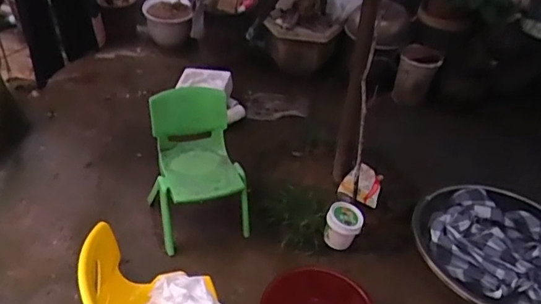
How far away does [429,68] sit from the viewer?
2.173 m

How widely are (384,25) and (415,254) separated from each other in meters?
1.050

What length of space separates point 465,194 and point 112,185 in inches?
53.06

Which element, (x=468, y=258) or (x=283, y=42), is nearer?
(x=468, y=258)

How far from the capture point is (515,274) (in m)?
1.511

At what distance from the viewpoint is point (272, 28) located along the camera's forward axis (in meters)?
2.107

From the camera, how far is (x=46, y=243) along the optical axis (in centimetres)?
161.5

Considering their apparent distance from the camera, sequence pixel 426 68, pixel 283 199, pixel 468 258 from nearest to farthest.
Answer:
pixel 468 258, pixel 283 199, pixel 426 68

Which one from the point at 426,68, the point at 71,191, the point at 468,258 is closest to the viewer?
the point at 468,258

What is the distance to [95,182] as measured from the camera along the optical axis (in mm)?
1960

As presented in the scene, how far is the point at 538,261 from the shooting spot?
156.2 centimetres

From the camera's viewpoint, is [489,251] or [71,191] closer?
[489,251]

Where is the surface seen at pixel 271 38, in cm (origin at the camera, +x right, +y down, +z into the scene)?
(0.4, -50.4, 216.5)

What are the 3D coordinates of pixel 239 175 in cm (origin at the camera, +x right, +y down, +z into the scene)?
(-10.4, 7.9, 163.2)

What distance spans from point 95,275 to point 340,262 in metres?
0.862

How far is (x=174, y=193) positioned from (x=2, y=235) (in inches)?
23.72

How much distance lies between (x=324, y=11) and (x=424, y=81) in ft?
1.766

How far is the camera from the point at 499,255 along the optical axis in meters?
1.565

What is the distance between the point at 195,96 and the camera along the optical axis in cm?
160.0

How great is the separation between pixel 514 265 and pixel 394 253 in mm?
367

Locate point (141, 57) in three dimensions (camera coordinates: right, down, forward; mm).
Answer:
(-593, -434, 2257)

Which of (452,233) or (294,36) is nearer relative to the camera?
(452,233)

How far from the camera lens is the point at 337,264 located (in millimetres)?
1636
